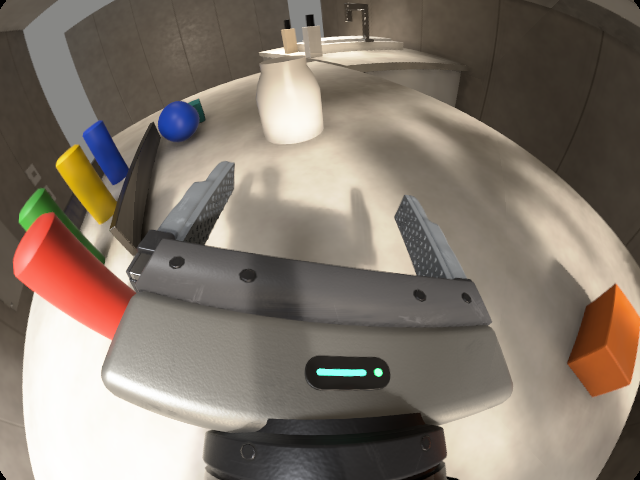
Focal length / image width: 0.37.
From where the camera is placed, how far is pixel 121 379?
30 mm

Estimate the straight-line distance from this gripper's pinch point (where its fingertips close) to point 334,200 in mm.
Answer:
101

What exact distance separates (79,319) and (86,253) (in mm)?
49

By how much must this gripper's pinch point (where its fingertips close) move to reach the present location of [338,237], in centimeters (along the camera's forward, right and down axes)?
(6.8, 1.7, 3.0)

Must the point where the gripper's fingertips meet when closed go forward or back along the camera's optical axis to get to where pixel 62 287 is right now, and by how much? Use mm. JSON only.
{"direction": "back", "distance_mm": 66}

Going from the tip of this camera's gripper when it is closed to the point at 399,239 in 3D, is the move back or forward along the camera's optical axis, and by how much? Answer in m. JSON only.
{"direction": "forward", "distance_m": 0.061}

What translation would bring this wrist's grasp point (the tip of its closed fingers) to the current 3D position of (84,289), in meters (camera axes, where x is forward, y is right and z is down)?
(-0.049, -0.156, 0.065)

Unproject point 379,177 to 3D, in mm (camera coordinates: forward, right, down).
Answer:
(268, 70, -74)

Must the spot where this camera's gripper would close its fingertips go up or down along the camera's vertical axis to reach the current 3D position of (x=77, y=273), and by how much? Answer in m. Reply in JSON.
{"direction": "down", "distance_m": 0.054}

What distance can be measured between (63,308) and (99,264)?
4.5 cm

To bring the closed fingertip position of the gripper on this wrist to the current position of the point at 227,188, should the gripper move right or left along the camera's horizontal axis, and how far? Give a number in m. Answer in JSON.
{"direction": "left", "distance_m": 0.053}

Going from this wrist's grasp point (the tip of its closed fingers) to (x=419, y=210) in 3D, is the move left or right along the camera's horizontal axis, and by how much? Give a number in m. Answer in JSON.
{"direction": "right", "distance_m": 0.061}

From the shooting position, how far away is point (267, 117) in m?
0.310

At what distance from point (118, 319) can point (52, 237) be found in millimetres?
81

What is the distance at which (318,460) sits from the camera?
2.6 cm

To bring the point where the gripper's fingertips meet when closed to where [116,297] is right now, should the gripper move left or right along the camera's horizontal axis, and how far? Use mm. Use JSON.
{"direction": "left", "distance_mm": 153}

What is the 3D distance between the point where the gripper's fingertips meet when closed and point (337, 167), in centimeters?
15.1

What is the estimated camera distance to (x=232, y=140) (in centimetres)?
37.2

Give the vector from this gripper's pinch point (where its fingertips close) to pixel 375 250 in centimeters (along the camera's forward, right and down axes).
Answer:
(5.6, 4.9, 4.1)

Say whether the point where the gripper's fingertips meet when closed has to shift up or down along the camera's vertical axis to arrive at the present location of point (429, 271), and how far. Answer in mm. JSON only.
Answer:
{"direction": "down", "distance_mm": 48}
